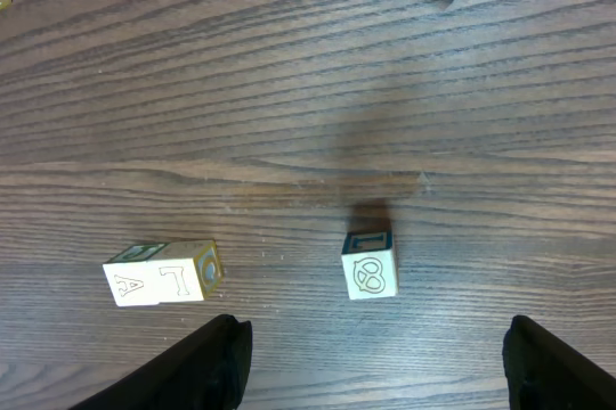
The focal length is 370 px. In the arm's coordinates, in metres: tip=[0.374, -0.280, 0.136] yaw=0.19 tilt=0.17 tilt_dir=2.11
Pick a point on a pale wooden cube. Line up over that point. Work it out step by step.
Pale wooden cube: pixel (369, 248)
Going straight down, the gripper lands at: (375, 194)
Offset right in the picture: about -0.003 m
Offset up in the picture: about -0.026 m
Picture right, in the arm's axes = (cos(yaw), sin(yaw)) = (cos(0.19), sin(0.19)) = (0.982, 0.189)
Picture up, in the arm's axes = (-sin(yaw), cos(yaw)) = (-0.189, 0.982)
Move = offset right * picture right + offset up * picture up = -0.003 * (0.982, 0.189) + (-0.026) * (-0.189, 0.982) = (0.002, -0.026) m
New position = tip + move = (0.374, -0.280) + (0.002, -0.026) = (0.376, -0.306) m
Length of the move = sqrt(0.002^2 + (-0.026)^2) = 0.026 m
Lined up before the move (within 0.02 m)? 0.026 >= 0.02, so no
